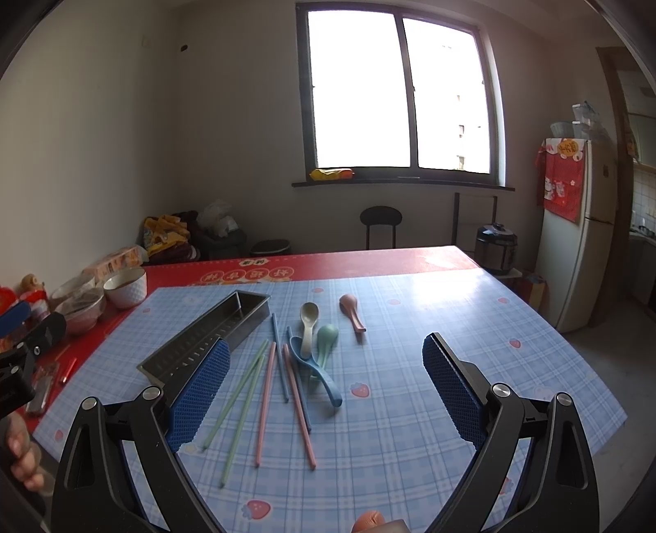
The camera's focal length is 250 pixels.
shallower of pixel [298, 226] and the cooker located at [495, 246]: cooker located at [495, 246]
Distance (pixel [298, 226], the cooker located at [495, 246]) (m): 1.18
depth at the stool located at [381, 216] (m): 1.42
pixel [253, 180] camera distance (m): 1.42
